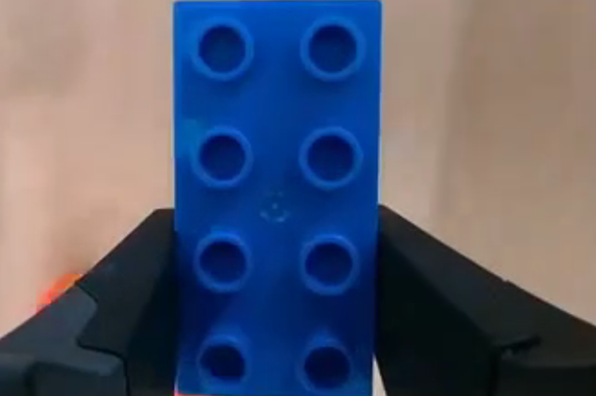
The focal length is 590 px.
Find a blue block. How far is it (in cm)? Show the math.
Location: (278, 197)
Edge pixels: (175, 200), (377, 200)
Size in pixels = 377 - 175 = 202 px
Physical size ~ 3.1 cm
Distance from the camera = focal length * physical size / size in pixels = 590 * 3.1 / 202 = 9.1 cm
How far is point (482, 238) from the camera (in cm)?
16.7
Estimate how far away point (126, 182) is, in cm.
19.8
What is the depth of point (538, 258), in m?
0.164
